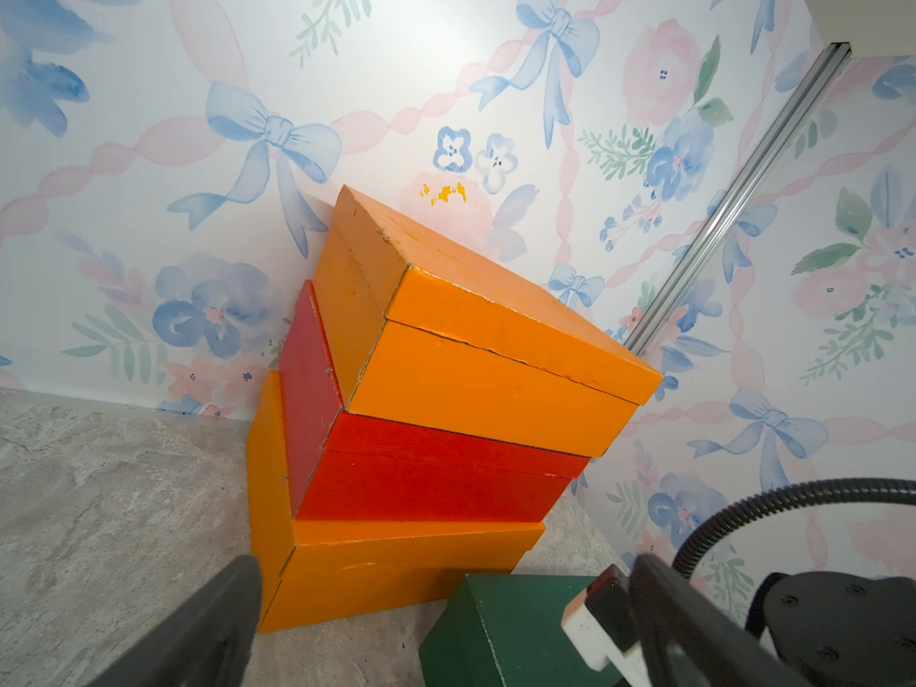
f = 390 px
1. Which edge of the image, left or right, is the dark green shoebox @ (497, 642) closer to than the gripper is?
Right.
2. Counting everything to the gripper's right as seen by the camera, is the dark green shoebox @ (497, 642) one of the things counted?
Yes.
